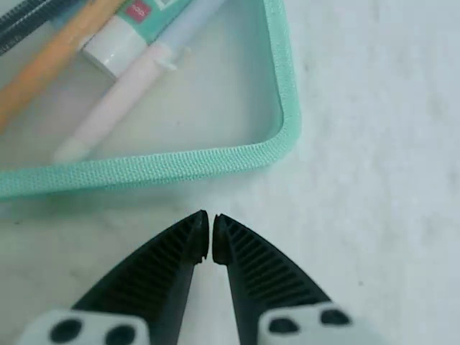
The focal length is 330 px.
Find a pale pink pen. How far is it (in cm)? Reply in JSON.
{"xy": [115, 100], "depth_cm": 15.0}
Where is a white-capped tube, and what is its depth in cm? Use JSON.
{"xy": [115, 51], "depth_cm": 14.8}
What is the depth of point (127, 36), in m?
0.15
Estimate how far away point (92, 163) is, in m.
0.14
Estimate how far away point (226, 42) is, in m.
0.16
